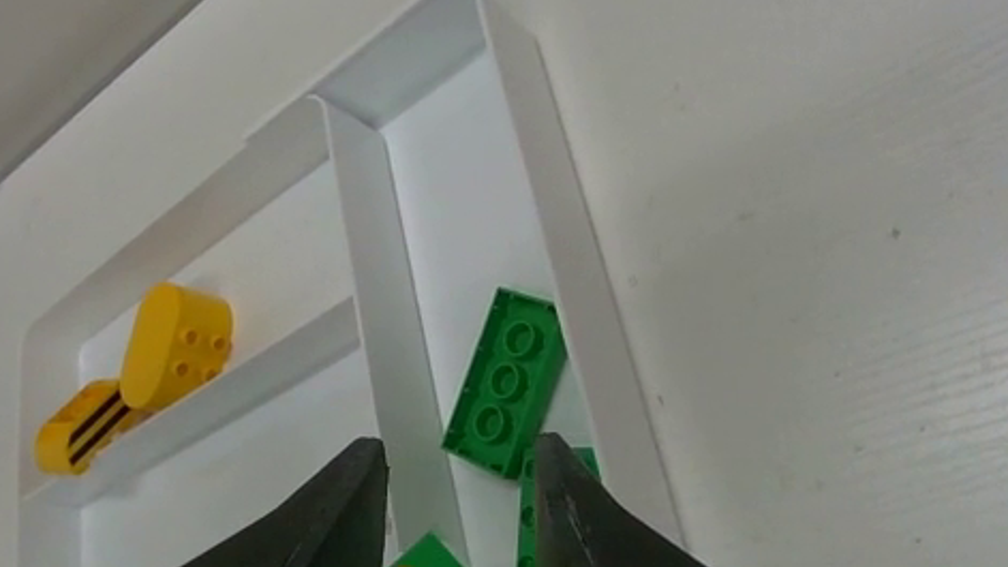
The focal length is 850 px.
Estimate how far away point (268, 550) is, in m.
0.093
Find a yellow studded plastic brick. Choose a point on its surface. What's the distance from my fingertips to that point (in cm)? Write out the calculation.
Where the fingertips would meet: at (458, 453), depth ≈ 14.9 cm
Yellow studded plastic brick: at (180, 332), depth ≈ 39.8 cm
Ahead = object depth - fingertip depth = 39.8 - 14.9 = 24.9 cm
Right of the fingertips ≈ -14.0 cm
Down from the fingertips ≈ -2.5 cm
Distance = sqrt(ahead^2 + right^2 + down^2) = sqrt(24.9^2 + (-14.0)^2 + (-2.5)^2) = 28.7 cm
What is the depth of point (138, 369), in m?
0.408
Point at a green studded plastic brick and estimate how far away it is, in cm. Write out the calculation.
Position in the image: (518, 354)
Opposite edges: (480, 466), (539, 300)
Span in the image = sqrt((539 - 480)^2 + (466 - 300)^2) = 176 px
Real span ≈ 6.3 cm
Distance from the camera = focal length * real span / span in the image = 850 * 6.3 / 176 = 30.4 cm
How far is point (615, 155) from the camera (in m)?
0.313
